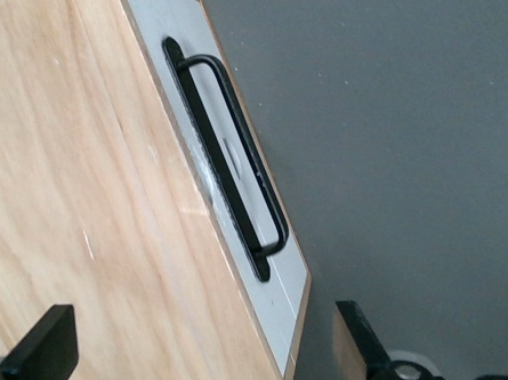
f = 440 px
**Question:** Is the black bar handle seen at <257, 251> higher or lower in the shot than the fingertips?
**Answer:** higher

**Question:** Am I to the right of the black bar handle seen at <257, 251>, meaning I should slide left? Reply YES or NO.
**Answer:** NO

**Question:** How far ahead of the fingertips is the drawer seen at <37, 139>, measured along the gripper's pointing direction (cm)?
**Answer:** 16.1 centimetres

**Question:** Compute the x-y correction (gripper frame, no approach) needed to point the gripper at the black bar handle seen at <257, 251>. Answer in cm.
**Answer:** right: 2.8 centimetres and down: 2.2 centimetres

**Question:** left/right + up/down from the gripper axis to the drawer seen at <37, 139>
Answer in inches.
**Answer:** left: 5.2 inches and up: 2.6 inches

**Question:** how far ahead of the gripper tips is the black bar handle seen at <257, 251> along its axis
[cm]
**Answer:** 18.2 centimetres

